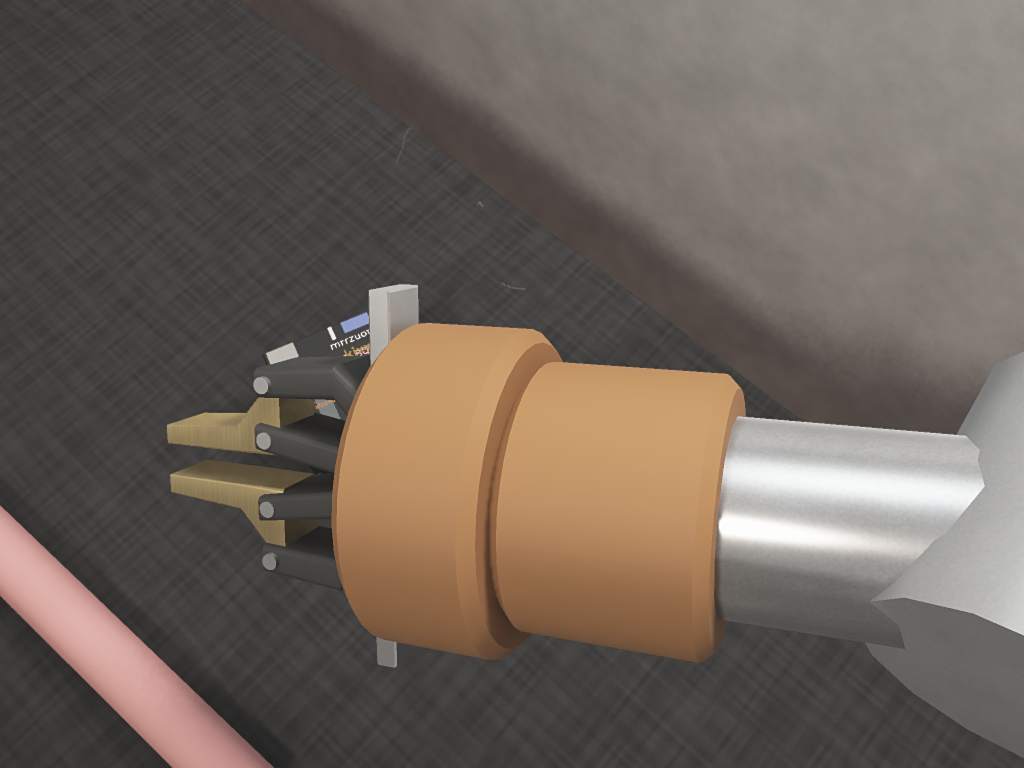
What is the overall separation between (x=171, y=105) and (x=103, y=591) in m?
0.275

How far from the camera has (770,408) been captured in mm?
443

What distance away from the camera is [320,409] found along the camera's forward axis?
397mm

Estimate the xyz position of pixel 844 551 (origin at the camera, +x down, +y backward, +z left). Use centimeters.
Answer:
(3.4, -18.6, -6.7)

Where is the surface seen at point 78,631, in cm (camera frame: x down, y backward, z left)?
(10.0, -37.2, 17.5)

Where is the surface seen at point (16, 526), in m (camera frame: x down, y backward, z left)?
(0.062, -0.398, 0.214)

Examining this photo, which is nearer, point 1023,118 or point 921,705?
point 921,705

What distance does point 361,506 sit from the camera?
0.203m

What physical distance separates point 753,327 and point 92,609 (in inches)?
26.17

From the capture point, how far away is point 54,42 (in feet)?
1.773

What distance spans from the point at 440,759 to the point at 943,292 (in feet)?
1.673

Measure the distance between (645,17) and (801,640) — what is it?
0.490 meters

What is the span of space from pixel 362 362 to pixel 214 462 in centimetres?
6.3

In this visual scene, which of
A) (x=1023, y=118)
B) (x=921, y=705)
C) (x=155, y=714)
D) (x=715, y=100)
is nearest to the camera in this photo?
(x=155, y=714)

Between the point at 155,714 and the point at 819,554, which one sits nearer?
the point at 819,554

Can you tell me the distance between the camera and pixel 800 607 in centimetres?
19.3

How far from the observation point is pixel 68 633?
0.371 metres

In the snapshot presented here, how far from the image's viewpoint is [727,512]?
7.63 inches

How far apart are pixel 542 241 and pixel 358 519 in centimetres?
30.3

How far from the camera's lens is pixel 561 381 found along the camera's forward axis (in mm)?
213

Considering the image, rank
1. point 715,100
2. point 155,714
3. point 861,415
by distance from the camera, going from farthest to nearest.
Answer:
point 861,415, point 715,100, point 155,714

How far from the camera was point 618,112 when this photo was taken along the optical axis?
0.800m

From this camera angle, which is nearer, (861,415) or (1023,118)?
(1023,118)
